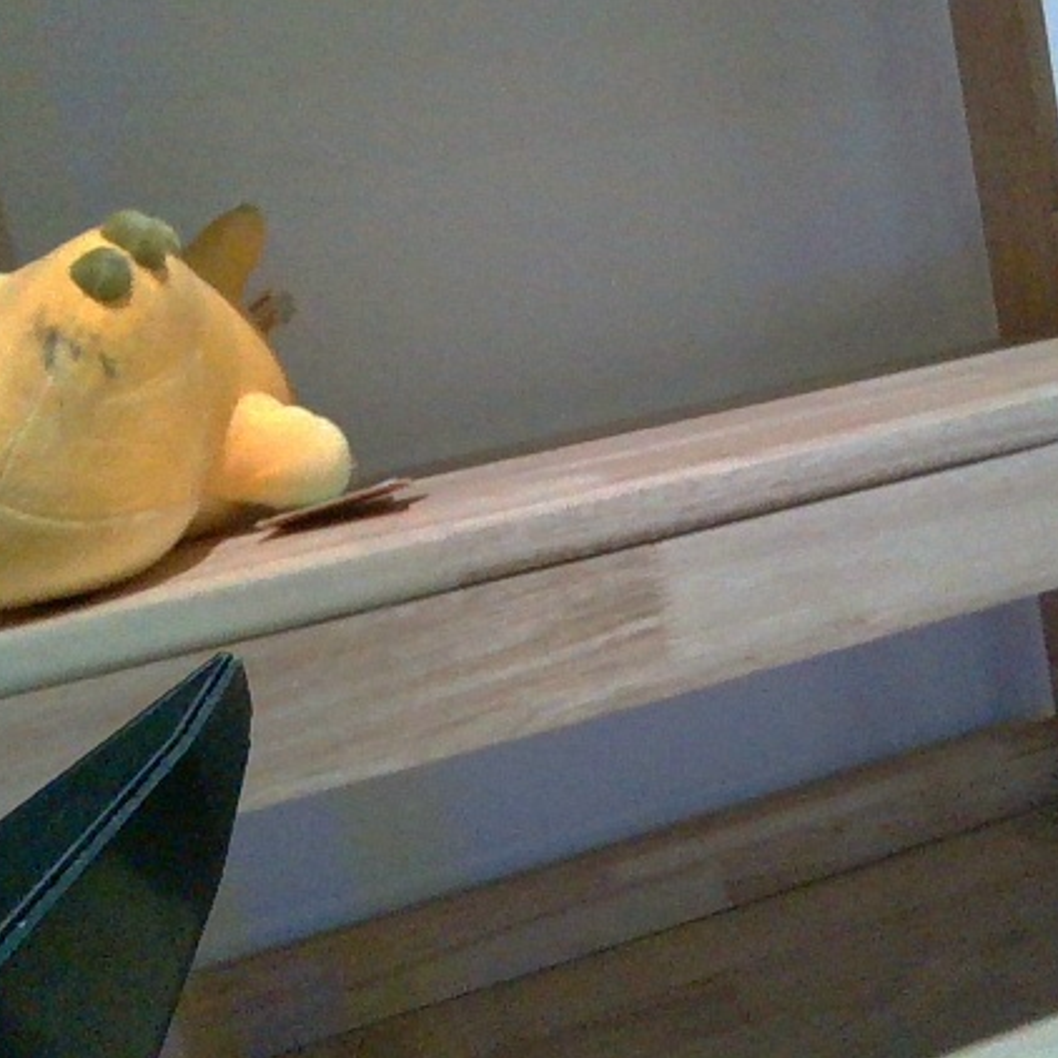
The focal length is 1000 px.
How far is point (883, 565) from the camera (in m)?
0.324
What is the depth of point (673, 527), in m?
0.308
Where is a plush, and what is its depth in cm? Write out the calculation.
Position in the image: (94, 409)
Endpoints: (30, 265), (144, 568)
Apparent size = sqrt((144 - 30)**2 + (568 - 265)**2) = 324 px
True size ~ 9.6 cm
Depth = focal length * true size / apparent size = 1000 * 9.6 / 324 = 29.6 cm
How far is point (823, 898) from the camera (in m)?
0.628
